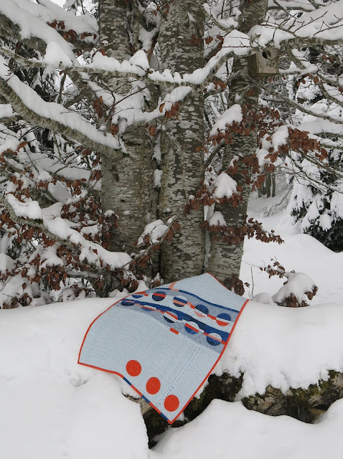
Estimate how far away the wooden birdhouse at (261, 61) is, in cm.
290.8
